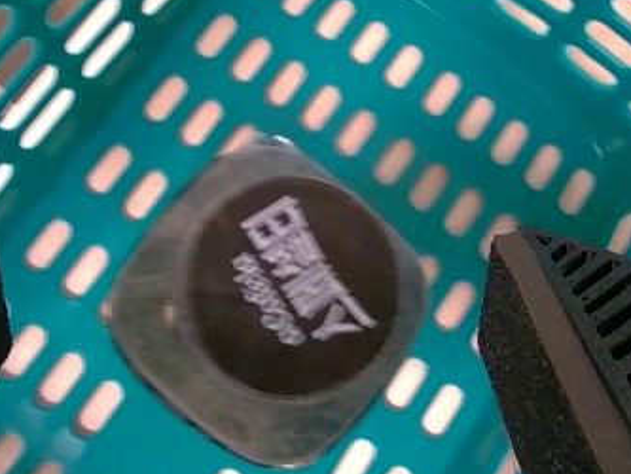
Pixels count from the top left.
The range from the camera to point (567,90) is 310 mm.
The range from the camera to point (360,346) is 129 mm.
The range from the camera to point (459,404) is 299 mm.
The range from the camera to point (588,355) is 91 mm.
